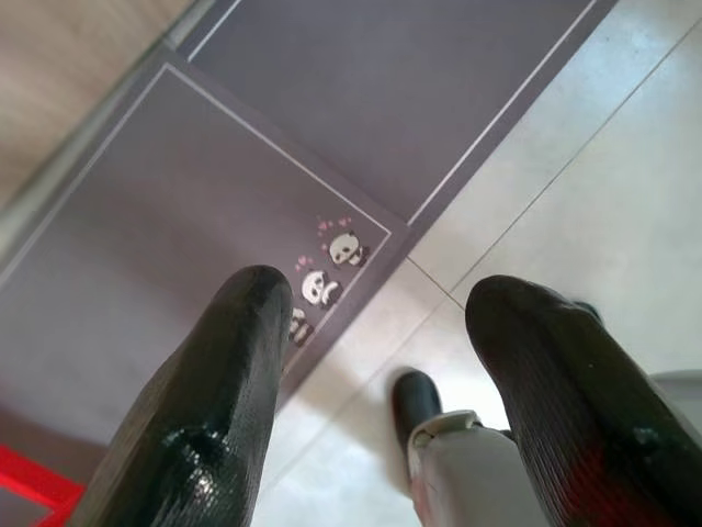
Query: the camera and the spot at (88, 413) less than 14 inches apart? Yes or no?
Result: No.
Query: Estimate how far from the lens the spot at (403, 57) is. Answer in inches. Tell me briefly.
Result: I'd say 25.6 inches.
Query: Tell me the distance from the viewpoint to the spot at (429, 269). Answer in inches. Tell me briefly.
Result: That's 25.5 inches.
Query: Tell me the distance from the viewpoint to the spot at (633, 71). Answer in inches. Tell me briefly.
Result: It's roughly 25.7 inches from the lens.
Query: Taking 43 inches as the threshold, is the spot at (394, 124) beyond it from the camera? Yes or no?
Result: No.
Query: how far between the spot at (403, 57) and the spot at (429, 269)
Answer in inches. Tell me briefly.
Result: approx 12.3 inches
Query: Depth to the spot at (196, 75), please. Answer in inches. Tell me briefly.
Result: It's 25.7 inches away.
